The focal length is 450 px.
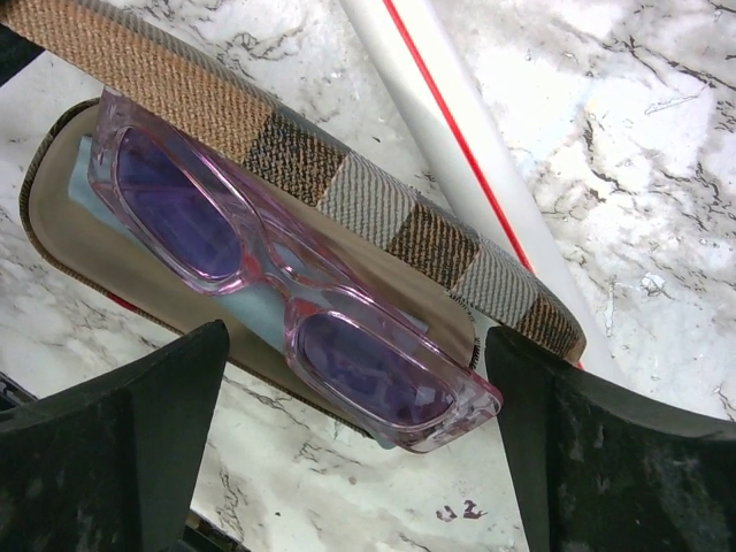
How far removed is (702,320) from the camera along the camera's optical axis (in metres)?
0.163

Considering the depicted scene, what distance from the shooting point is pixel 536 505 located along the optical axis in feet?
0.345

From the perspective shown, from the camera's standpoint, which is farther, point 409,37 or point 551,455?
point 409,37

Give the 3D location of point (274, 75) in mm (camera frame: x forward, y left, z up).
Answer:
(169, 37, 77)

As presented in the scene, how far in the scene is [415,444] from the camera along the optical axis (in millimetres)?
129

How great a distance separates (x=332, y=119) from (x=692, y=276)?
0.470ft

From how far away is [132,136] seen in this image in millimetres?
119

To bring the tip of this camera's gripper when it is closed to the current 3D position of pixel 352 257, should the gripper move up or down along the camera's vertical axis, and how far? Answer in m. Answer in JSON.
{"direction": "up", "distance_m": 0.026}

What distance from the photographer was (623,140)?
0.506 ft

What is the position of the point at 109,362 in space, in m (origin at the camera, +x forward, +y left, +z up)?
(0.213, 0.125, -0.040)

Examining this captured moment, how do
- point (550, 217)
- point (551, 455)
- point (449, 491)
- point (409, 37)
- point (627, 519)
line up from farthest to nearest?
point (449, 491), point (550, 217), point (409, 37), point (551, 455), point (627, 519)

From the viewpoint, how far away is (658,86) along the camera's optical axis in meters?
0.149

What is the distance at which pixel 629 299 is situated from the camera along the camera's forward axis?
0.166 m

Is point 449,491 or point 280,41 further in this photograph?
point 449,491

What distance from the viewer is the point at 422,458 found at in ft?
0.644

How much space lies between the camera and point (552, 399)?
94 mm

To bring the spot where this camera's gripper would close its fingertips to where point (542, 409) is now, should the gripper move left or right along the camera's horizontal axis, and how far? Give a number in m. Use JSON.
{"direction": "right", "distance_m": 0.044}

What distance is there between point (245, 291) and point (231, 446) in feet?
0.385

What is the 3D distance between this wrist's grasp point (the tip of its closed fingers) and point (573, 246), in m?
0.087

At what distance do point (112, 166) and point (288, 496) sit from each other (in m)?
0.165

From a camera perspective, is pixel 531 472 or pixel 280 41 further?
pixel 280 41

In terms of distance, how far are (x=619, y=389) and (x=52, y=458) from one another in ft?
0.338

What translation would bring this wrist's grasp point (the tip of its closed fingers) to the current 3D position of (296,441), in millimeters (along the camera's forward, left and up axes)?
(56, 29, -54)

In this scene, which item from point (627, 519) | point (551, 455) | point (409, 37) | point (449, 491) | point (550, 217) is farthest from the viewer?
point (449, 491)

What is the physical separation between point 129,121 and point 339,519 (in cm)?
18.8

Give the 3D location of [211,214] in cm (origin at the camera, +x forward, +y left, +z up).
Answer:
(12.3, 4.4, 1.8)

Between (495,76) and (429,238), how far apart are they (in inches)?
3.64
